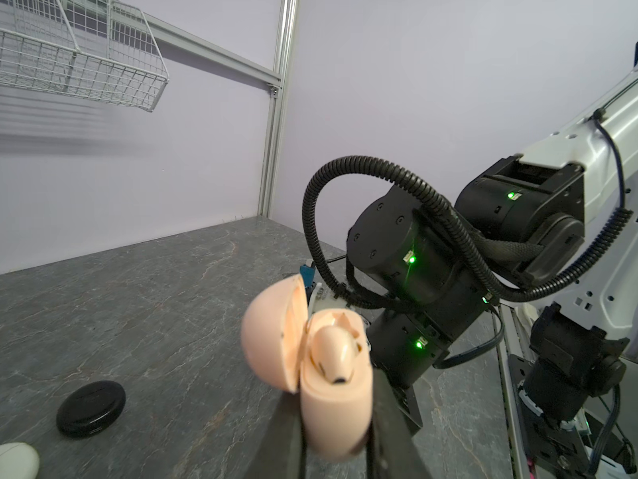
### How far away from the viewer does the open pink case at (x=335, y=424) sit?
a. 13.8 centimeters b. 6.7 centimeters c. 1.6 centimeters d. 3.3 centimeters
b

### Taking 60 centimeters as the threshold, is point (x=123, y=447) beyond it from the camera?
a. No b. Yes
a

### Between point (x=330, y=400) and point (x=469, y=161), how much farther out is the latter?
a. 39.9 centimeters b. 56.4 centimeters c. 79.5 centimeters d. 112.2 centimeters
b

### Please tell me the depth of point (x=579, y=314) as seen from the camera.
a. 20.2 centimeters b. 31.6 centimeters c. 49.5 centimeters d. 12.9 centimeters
b

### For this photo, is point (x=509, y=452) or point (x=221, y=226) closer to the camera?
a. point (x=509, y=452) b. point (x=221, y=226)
a

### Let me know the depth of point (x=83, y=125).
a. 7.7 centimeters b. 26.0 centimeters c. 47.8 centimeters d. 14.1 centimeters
c

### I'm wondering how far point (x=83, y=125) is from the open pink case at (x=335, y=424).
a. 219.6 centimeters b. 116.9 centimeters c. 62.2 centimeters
c

